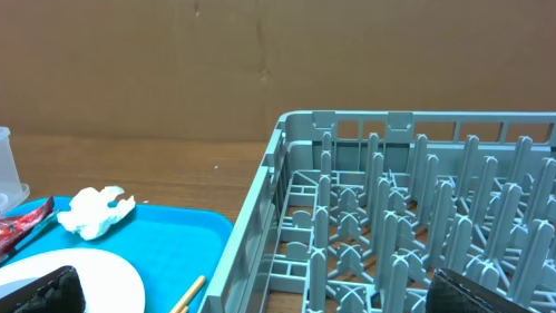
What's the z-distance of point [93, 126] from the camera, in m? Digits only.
0.707
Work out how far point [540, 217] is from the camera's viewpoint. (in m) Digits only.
0.377
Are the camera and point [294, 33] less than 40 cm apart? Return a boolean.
False
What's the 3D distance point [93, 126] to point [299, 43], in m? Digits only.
0.447
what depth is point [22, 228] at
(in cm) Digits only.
38.4
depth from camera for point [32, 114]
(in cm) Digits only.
72.6
